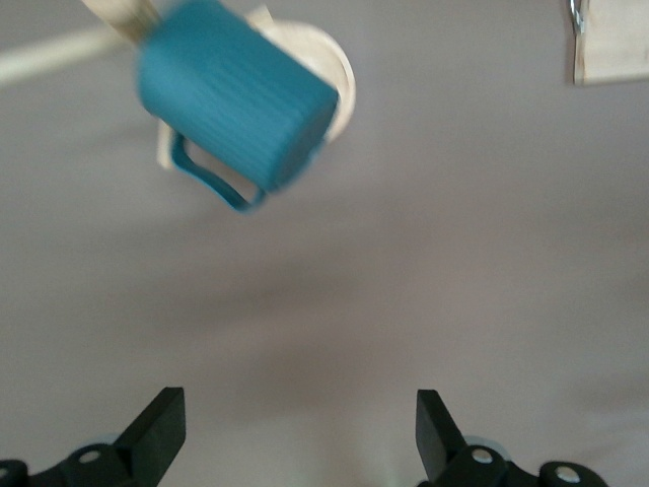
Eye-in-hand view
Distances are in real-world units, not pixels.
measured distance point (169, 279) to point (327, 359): 0.245 m.
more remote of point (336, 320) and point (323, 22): Point (336, 320).
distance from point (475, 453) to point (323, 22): 0.472 m.
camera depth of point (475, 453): 0.105 m.
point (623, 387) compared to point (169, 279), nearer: Point (169, 279).
